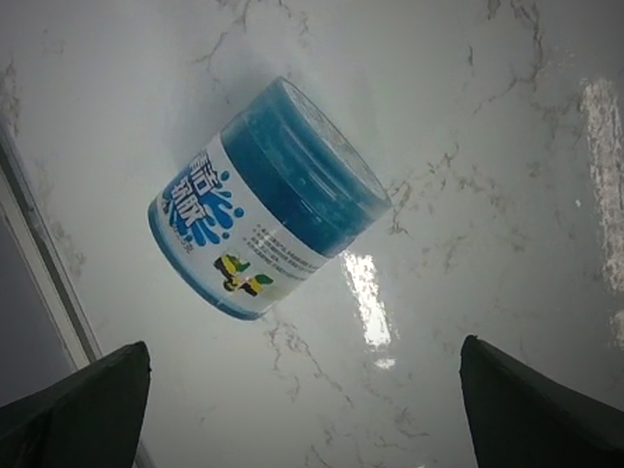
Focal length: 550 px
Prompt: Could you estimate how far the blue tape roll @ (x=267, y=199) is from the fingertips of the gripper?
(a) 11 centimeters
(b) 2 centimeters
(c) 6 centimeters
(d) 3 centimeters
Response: (c) 6 centimeters

